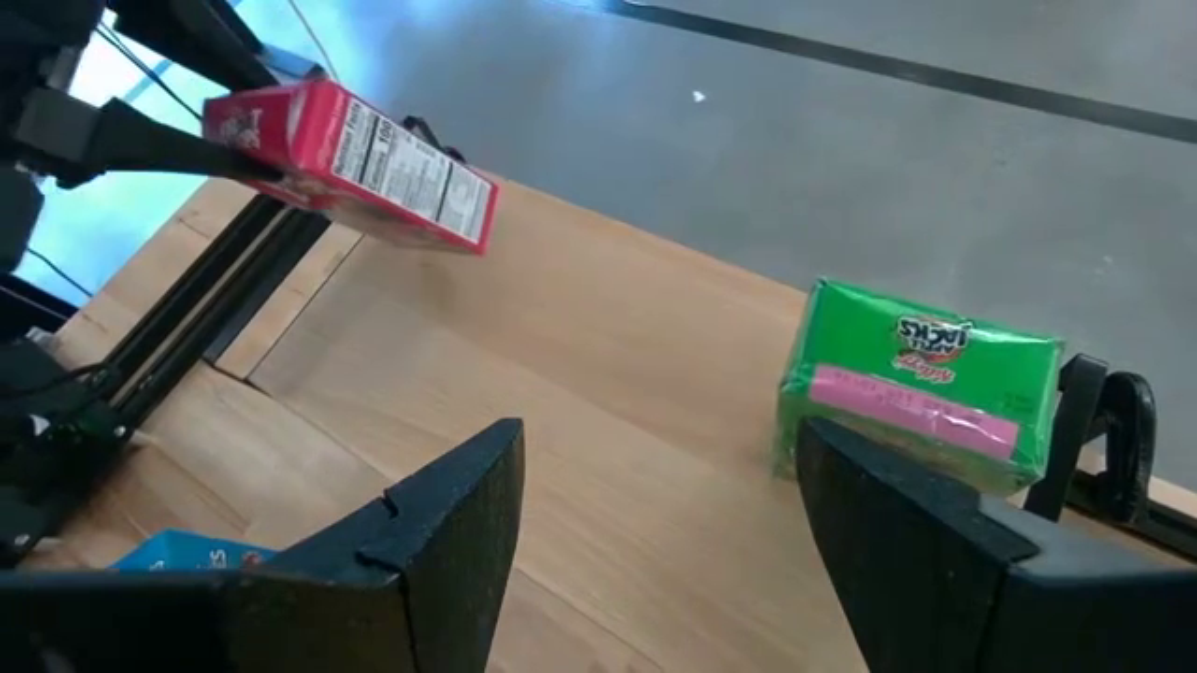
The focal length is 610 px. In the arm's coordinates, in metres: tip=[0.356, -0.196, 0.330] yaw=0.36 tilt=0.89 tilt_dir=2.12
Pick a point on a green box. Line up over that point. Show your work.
Green box: at (915, 382)
Where the gripper would land: (733, 580)
Offset right in the image ≈ 0.061 m
Offset up in the image ≈ 0.036 m
Image right, in the arm's axes = (cos(yaw), sin(yaw)) = (cos(0.36), sin(0.36)) = (0.936, 0.352)
Image up, in the arm's axes = (-sin(yaw), cos(yaw)) = (-0.352, 0.936)
Move = offset right × image right + offset up × image up = 0.061 × (0.936, 0.352) + 0.036 × (-0.352, 0.936) = (0.044, 0.055) m
Goal = tip + move = (0.356, -0.196) + (0.044, 0.055) = (0.400, -0.141) m
Distance to move = √(0.044² + 0.055²) = 0.070 m
Already lined up (within 0.02 m)? 0.070 ≥ 0.02, so no
